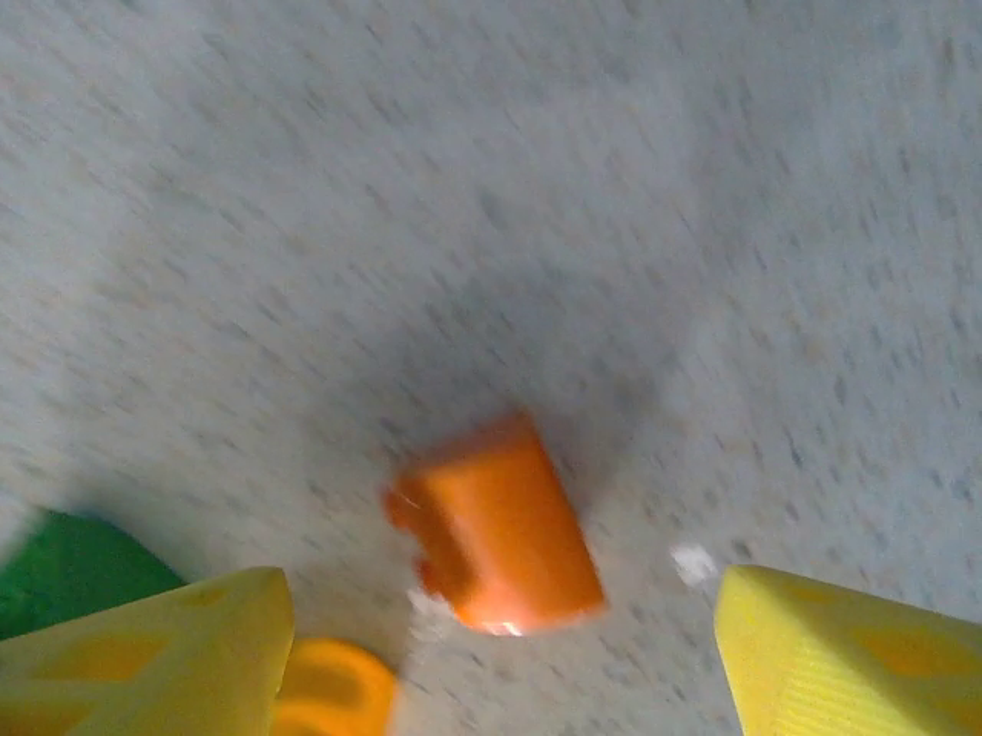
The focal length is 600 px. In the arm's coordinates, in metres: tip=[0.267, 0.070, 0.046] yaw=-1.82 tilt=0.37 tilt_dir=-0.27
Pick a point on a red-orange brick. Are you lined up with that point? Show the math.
Red-orange brick: at (499, 529)
Spot straight below the gripper: (501, 572)
Offset right in the image: about -0.001 m
Offset up in the image: about 0.008 m
Image right, in the arm's axes = (cos(yaw), sin(yaw)) = (cos(-1.82), sin(-1.82)) = (-0.247, -0.969)
Image up, in the arm's axes = (-sin(yaw), cos(yaw)) = (0.969, -0.247)
Move = offset right * image right + offset up * image up = -0.001 * (-0.247, -0.969) + 0.008 * (0.969, -0.247) = (0.008, -0.001) m
New position = tip + move = (0.267, 0.070) + (0.008, -0.001) = (0.275, 0.069) m
Length of the move = sqrt(0.008^2 + (-0.001)^2) = 0.008 m
Lined up (within 0.02 m)? 0.008 < 0.02, so yes
